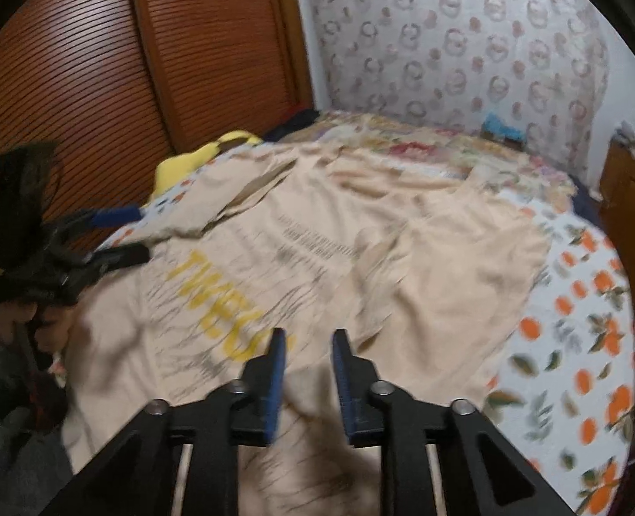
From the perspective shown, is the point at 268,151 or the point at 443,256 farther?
the point at 268,151

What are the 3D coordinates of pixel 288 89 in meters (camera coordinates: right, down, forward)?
(-0.145, -0.885, 1.201)

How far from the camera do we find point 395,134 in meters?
1.207

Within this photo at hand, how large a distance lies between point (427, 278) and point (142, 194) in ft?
3.213

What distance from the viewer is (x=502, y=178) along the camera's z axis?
85.0cm

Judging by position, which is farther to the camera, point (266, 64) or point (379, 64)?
point (379, 64)

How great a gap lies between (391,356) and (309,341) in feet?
0.186

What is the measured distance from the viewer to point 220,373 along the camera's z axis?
17.0cm

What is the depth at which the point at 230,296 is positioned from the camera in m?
0.222

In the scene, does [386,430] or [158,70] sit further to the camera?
[158,70]

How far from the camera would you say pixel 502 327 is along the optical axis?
15.9cm

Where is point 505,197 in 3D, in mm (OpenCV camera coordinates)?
(240, -79, 276)

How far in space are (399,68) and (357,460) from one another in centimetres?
223.5

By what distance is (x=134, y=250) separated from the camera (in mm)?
158

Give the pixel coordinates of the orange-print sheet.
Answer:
(575, 326)

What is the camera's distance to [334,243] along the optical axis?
0.251 m

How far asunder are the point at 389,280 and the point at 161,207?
1.204 feet

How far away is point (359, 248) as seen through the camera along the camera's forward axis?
24.1 cm
